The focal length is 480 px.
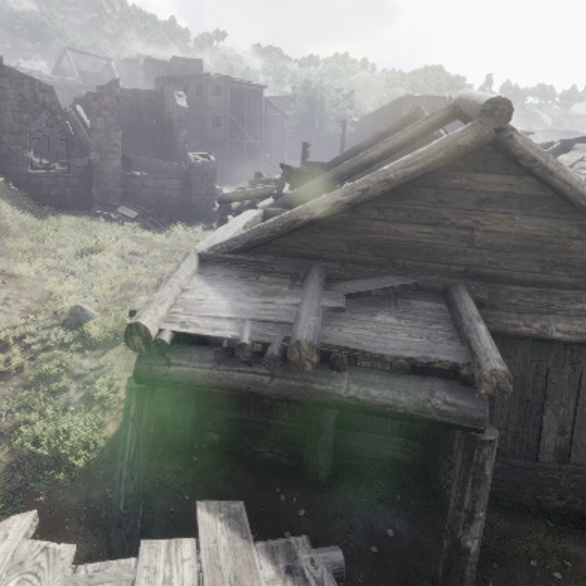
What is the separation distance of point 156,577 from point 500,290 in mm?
6249

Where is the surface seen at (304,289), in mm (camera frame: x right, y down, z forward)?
(161, -99, 7366)

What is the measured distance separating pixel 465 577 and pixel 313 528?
2.46m

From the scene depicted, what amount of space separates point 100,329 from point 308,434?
631 cm

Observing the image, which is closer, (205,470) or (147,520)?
(147,520)

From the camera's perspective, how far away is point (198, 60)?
186 feet

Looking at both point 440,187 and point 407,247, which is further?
point 407,247

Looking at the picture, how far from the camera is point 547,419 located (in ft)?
26.8

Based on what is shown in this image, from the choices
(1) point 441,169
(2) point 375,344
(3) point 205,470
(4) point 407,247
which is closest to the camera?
(2) point 375,344

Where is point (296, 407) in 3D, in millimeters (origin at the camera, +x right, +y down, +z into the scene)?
(48, 1953, 8730)

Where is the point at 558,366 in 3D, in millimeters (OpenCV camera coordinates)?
(4209, 1116, 8004)

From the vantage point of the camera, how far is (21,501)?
7949 millimetres

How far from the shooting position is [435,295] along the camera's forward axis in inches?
308

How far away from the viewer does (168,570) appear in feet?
13.6

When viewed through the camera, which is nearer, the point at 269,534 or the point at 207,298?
the point at 207,298

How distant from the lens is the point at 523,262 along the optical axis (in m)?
7.68

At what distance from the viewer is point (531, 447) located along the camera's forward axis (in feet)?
27.6

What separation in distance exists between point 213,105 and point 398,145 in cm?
3515

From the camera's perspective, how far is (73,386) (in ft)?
33.5

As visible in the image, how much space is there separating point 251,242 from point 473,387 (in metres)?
4.04

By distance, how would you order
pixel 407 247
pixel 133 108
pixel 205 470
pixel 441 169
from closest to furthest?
pixel 441 169 < pixel 407 247 < pixel 205 470 < pixel 133 108

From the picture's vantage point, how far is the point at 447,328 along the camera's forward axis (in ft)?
22.8

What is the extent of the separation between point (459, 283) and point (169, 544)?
558cm
